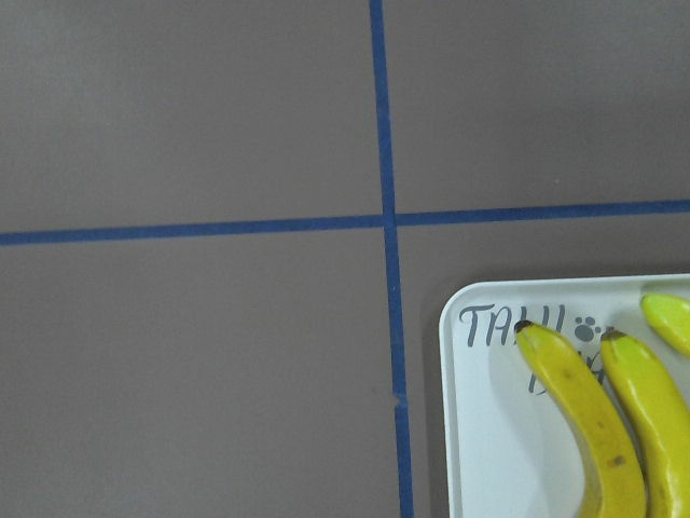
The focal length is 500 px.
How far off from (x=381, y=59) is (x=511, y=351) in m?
0.241

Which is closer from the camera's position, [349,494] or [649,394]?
[649,394]

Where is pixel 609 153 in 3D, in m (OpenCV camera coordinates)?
(0.199, -0.082, 0.378)

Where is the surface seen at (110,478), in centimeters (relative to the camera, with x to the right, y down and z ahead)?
(-17.5, 16.1, 37.2)

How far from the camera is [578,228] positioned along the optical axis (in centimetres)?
37.6

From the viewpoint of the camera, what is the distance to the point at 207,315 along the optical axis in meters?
0.378

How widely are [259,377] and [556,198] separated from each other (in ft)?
0.855

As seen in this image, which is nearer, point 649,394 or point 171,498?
point 649,394

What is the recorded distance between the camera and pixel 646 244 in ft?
1.232

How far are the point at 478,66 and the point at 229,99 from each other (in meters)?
0.192

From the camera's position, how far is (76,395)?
0.376 meters

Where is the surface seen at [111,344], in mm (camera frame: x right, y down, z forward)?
(-176, 62, 378)

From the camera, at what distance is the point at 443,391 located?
1.186 ft

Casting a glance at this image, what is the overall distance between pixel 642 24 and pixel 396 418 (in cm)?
35.3

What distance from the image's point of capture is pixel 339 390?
374mm

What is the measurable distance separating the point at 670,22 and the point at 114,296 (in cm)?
47.3

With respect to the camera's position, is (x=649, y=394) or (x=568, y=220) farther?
(x=568, y=220)

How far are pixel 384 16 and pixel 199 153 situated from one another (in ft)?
0.579

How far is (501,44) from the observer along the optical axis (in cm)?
38.3

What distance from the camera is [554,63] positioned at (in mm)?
382

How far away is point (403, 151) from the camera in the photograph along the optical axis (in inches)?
14.98
